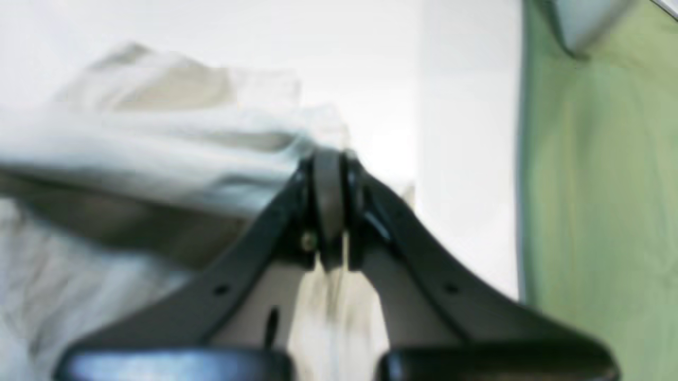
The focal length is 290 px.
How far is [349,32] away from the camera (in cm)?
30.0

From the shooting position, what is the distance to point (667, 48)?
386 mm

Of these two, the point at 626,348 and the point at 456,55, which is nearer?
the point at 626,348

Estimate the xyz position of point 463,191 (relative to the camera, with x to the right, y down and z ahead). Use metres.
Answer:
(0.106, 0.001, 0.247)

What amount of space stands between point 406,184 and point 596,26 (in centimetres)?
26.7

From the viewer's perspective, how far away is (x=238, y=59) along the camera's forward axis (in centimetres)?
26.3

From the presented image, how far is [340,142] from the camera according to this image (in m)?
0.245

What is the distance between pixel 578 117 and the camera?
0.982 feet

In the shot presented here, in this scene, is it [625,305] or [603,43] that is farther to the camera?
[603,43]

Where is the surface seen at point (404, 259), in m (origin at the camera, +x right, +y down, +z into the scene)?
(0.015, 0.016, 0.067)

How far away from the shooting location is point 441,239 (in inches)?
8.92

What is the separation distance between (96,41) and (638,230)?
1.655 ft

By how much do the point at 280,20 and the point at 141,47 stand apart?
0.419 ft

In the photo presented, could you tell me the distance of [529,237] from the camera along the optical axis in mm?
238

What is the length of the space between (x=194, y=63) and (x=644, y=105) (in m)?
0.476

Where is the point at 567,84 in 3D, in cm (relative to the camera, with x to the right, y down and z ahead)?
(24.9, -11.6, 31.5)

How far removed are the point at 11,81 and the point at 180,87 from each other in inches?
5.07

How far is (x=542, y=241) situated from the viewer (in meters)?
0.238

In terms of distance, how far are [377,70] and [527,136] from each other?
6.25 inches

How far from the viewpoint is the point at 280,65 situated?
0.267 meters
